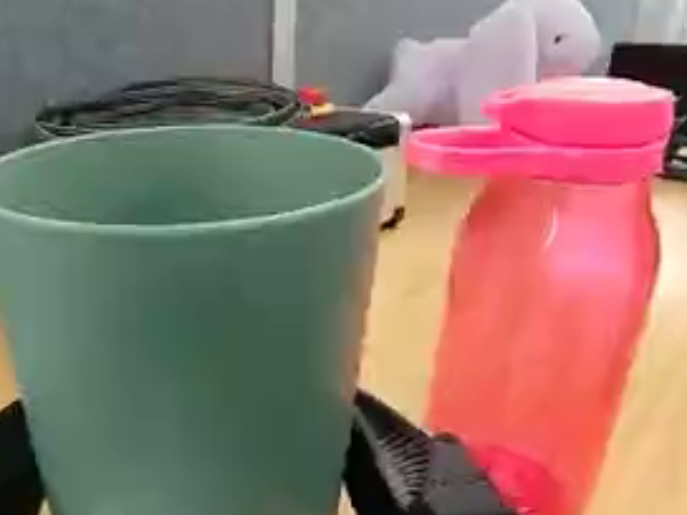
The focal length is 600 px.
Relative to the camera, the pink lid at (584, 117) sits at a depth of 8.1 in.
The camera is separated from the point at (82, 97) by 19.8 in.
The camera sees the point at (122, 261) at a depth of 3.5 in.
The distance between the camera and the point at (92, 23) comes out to 19.5 in.
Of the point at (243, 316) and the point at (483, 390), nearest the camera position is the point at (243, 316).
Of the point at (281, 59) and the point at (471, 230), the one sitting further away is the point at (281, 59).
